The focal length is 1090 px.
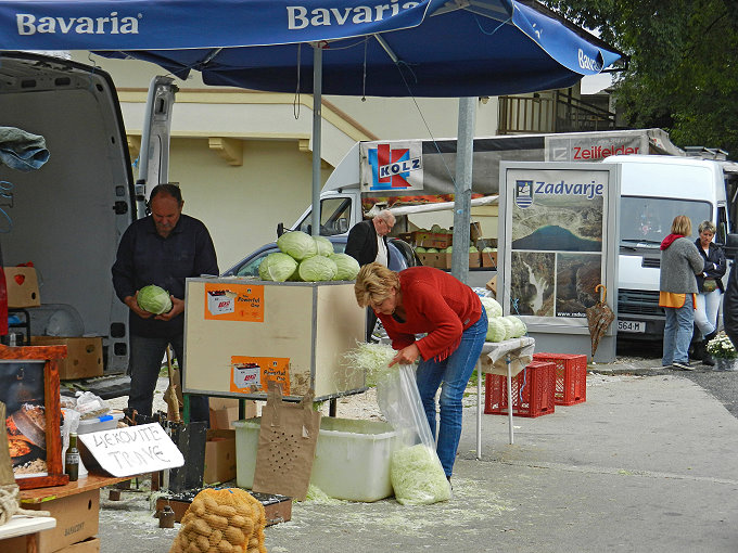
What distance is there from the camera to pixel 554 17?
23.0 ft

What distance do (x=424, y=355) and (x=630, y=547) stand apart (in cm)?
159

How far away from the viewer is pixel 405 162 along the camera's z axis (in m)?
17.7

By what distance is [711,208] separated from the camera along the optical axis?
15.1m

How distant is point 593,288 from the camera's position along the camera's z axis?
13.7 meters

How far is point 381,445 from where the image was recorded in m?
6.53

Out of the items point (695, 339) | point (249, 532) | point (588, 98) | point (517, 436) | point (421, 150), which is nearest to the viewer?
point (249, 532)

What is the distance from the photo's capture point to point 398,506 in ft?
21.2

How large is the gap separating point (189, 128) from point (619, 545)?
1649 centimetres

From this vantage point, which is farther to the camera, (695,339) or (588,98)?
(588,98)

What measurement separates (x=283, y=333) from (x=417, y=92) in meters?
3.30

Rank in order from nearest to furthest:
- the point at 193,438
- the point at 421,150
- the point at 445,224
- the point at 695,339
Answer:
the point at 193,438
the point at 695,339
the point at 421,150
the point at 445,224

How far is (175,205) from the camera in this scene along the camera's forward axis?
716cm

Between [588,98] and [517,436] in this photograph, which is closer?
[517,436]

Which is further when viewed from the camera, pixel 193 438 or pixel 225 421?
pixel 225 421

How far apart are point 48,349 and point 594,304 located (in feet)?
32.6

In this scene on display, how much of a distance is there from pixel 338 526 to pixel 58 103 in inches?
161

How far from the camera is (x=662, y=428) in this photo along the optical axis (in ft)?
31.4

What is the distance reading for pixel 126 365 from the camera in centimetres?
834

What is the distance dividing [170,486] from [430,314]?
181 cm

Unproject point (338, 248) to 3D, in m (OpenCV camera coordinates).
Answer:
(-0.42, -0.37, 14.59)

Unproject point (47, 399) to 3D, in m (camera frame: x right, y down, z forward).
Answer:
(-1.38, 0.53, 4.67)

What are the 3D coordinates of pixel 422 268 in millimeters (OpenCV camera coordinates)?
(332, -50, 6711)
